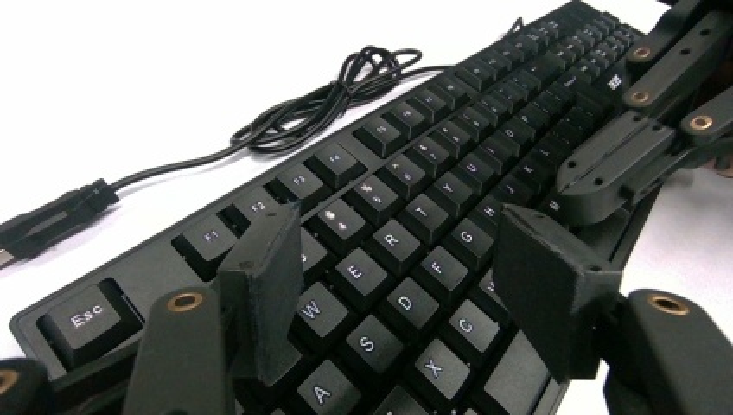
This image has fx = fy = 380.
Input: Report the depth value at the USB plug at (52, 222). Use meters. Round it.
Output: Approximately 0.13 m.
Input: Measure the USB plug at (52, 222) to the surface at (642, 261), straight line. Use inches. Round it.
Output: Estimated: 10 in.
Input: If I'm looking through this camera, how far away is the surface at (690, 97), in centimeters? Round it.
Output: It's 15 cm away.
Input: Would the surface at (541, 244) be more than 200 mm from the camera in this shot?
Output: No.
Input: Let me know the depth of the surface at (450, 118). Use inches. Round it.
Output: 7 in or so.
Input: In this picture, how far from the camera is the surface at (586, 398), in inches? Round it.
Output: 5 in, roughly.
